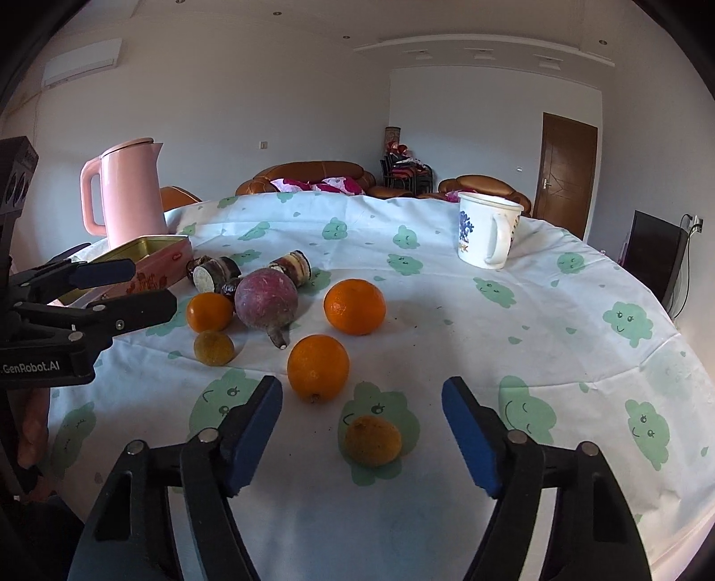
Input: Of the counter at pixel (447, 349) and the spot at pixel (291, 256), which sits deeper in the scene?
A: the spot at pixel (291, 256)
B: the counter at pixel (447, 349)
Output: A
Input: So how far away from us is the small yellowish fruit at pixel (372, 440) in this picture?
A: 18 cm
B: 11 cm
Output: B
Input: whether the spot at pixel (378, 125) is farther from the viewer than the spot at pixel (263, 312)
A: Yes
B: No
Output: A
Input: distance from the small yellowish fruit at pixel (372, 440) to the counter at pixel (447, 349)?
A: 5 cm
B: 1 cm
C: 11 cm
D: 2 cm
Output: C
